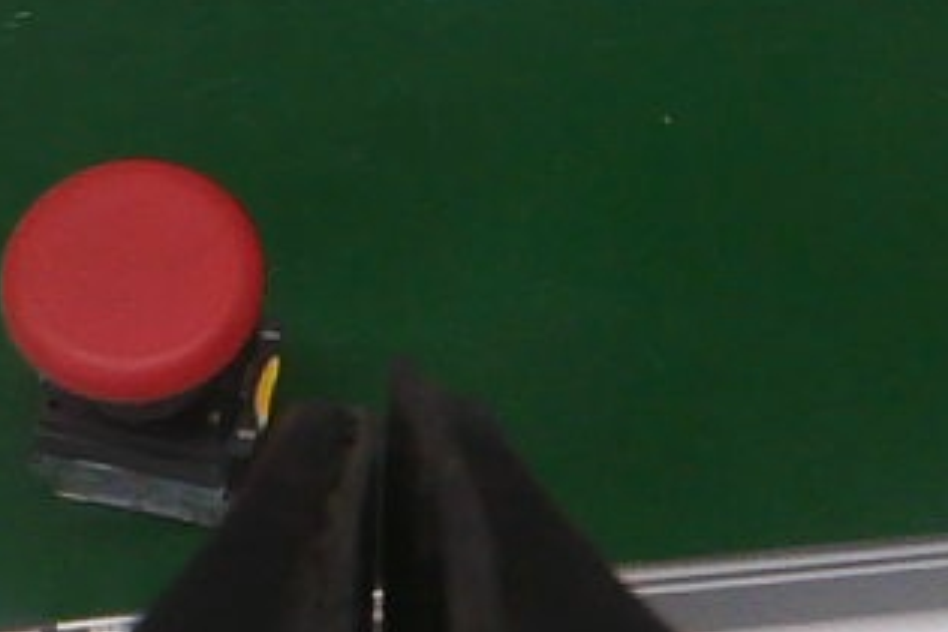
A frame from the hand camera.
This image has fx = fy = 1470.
Measured from the camera, the red button at <130, 266> is 22.8 centimeters away.
Width-wise, the red button at <130, 266> comes in at 4.0 centimeters.
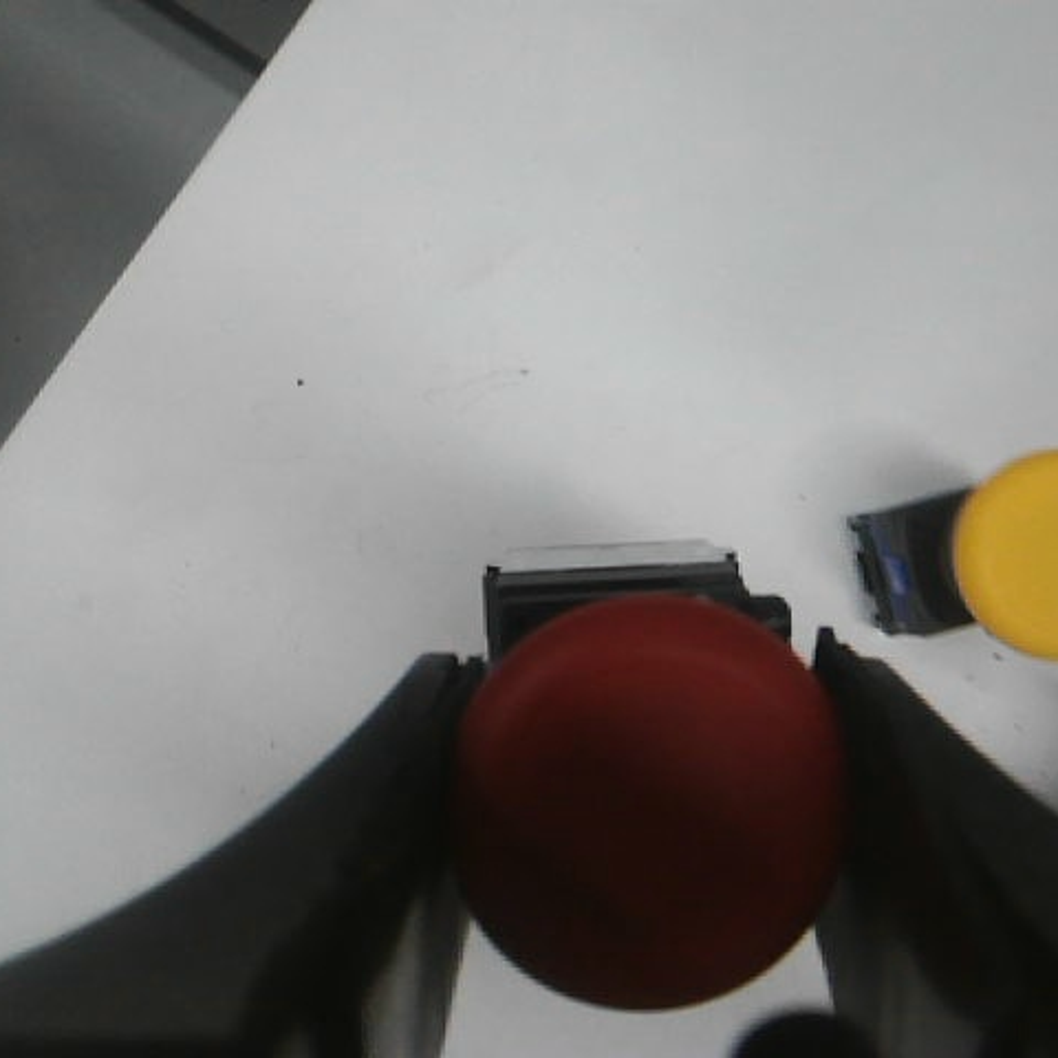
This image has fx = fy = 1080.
Measured from the camera, the red button at <651, 792> is 10.1 centimeters away.
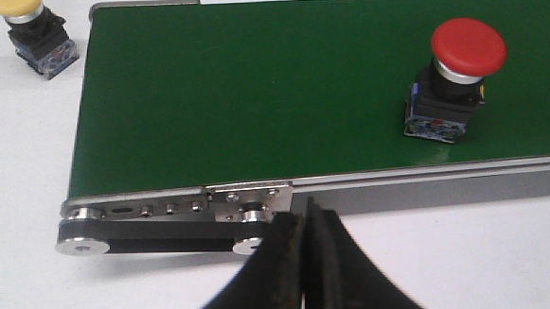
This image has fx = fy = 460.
Measured from the camera, the red button at <470, 47> is 23.9 centimeters away.
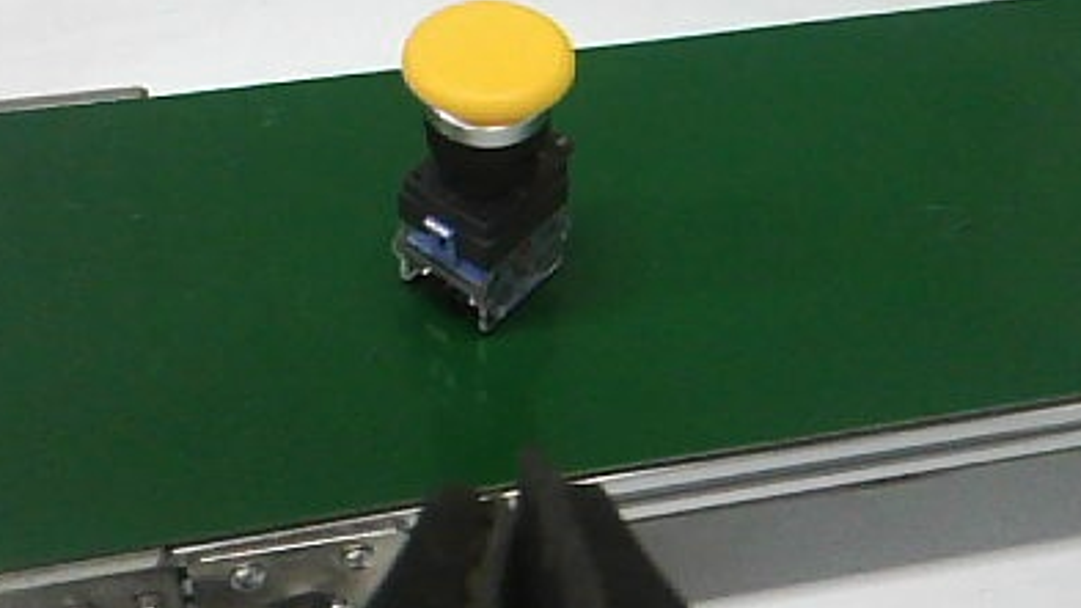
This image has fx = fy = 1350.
Measured from the camera, the green conveyor belt at <133, 326> is 33.5 centimeters away.
